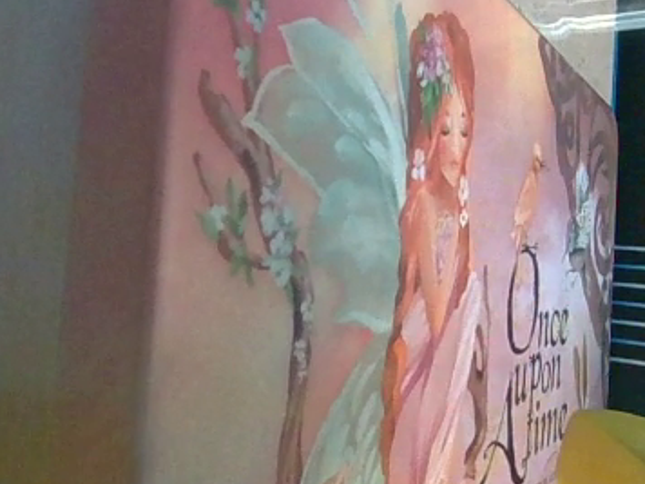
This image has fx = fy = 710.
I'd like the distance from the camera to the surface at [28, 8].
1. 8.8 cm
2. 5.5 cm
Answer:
1
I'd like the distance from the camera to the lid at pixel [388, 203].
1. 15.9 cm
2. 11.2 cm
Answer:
2
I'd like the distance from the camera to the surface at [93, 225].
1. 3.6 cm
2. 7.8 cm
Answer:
2
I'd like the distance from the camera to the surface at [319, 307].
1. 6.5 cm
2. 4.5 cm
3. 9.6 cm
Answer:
3
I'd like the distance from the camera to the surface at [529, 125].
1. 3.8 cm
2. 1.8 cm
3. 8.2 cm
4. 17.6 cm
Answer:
4
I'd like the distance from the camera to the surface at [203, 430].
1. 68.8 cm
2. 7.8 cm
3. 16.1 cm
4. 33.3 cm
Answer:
2
